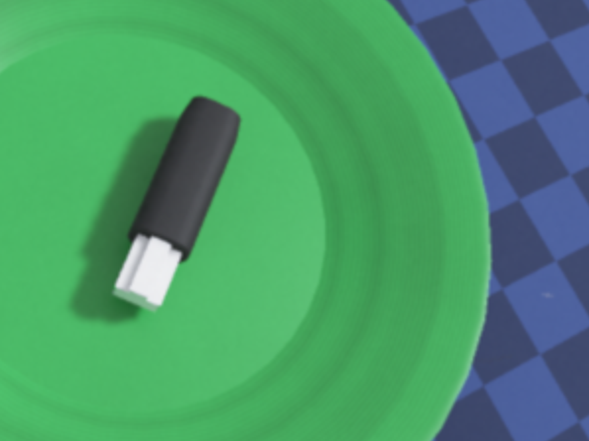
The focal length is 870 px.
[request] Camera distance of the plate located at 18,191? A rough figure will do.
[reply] About 0.22 m
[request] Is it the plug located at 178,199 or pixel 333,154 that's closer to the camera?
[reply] The plug located at 178,199
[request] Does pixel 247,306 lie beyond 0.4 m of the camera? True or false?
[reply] False
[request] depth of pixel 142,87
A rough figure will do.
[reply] About 0.24 m
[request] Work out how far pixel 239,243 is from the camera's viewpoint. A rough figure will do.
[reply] About 0.23 m
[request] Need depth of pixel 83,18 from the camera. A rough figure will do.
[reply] About 0.24 m
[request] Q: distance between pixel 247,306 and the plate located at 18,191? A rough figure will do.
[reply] About 0.07 m
